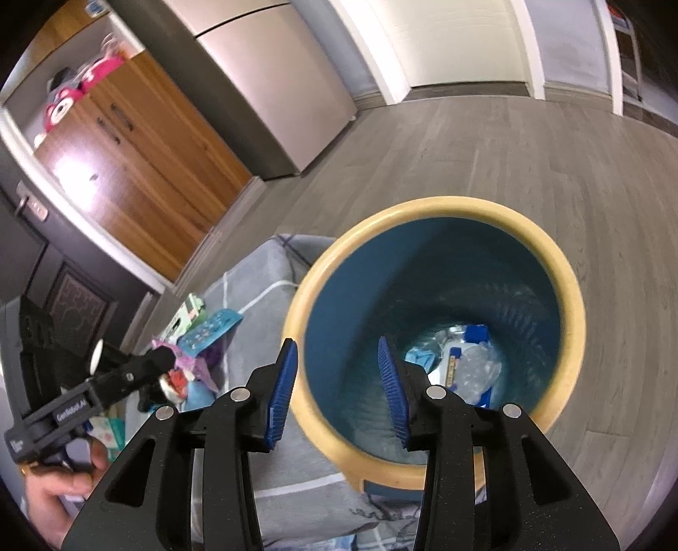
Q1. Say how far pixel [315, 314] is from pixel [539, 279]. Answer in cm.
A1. That's roughly 21.8cm.

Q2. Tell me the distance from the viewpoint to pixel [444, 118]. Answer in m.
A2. The depth is 0.828m.

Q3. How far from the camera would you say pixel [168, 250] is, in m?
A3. Somewhere near 0.851m.

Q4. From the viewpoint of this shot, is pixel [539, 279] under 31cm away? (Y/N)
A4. Y

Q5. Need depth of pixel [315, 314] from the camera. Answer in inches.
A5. Close to 10.3in.

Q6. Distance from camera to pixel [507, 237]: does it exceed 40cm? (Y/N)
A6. N

